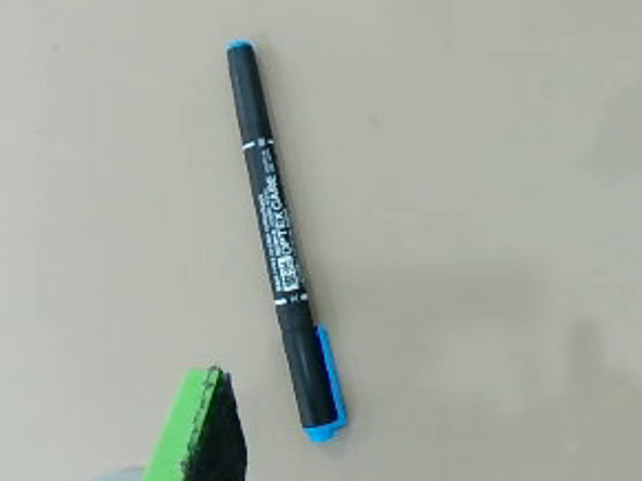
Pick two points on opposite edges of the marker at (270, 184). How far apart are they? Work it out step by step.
True size ≈ 13.1 cm
Edge pixels: (238, 43), (328, 439)
Size in the image = √((328 − 238)² + (439 − 43)²) = 406 px
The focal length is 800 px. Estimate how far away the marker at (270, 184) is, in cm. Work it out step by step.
Distance = focal length × true size ÷ size in the image = 800 × 13.1 ÷ 406 = 25.8 cm
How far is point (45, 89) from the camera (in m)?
0.28
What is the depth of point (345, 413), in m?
0.25
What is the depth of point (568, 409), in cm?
23.8
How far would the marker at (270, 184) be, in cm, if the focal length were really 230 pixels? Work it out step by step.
Distance = focal length × true size ÷ size in the image = 230 × 13.1 ÷ 406 = 7.4 cm
